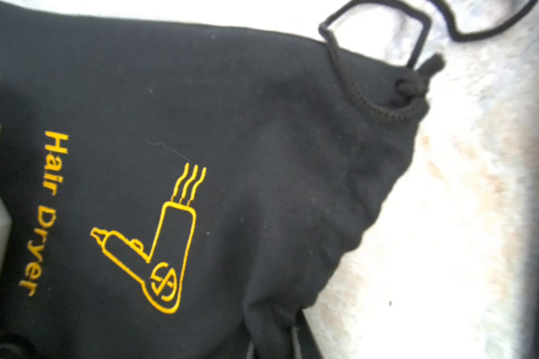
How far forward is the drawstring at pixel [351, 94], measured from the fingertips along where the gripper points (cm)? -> Estimated 3.3 cm.
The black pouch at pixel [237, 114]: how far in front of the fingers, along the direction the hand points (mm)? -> Around 44 mm to go.
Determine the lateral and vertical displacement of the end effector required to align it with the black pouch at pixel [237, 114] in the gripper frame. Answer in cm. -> Aligning the claw with the black pouch at pixel [237, 114] in the gripper frame takes 1.8 cm left and 7.3 cm up.
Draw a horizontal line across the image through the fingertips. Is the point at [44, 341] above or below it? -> The point at [44, 341] appears below the fingertips in the image.
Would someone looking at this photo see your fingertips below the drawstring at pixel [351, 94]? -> Yes.
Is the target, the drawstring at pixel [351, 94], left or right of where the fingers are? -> Right, judging by the image.
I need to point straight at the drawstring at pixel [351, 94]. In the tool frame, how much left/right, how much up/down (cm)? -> To line the gripper up with the drawstring at pixel [351, 94] in its own frame, it should move 3.2 cm right and 8.2 cm up.
